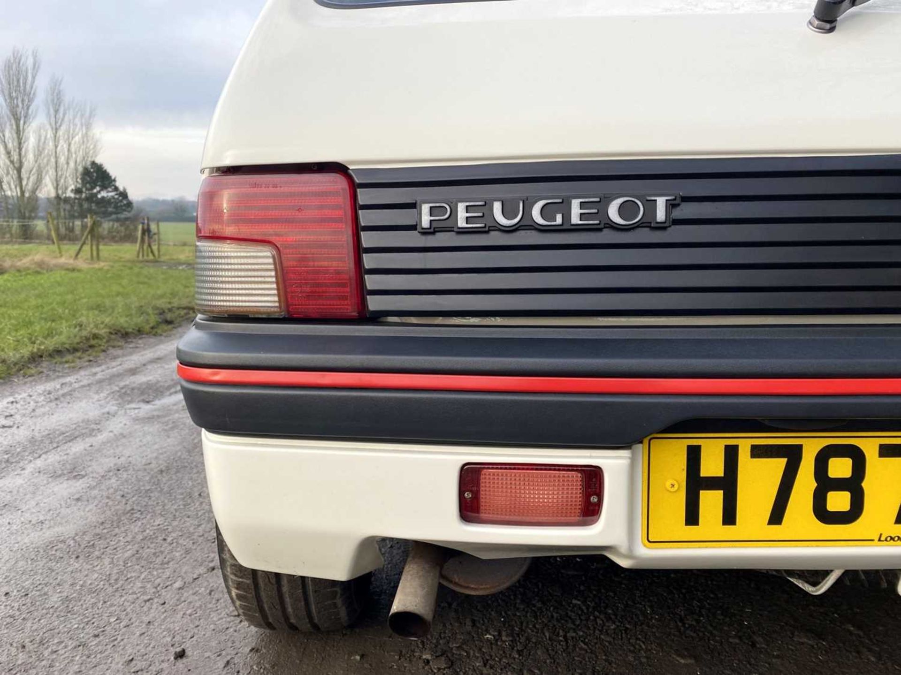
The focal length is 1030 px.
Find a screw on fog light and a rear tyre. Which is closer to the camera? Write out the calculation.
Screw on fog light: pixel (530, 495), depth ≈ 105.0 cm
Rear tyre: pixel (290, 597), depth ≈ 126.9 cm
Compare the depths: 105.0 < 126.9
Closer to the camera: screw on fog light
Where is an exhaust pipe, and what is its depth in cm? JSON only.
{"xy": [417, 591], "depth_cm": 109.1}
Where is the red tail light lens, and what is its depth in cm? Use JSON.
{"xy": [293, 235], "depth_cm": 109.1}
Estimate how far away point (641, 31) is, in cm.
106.2
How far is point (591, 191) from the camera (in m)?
1.034
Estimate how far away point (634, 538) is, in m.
1.051
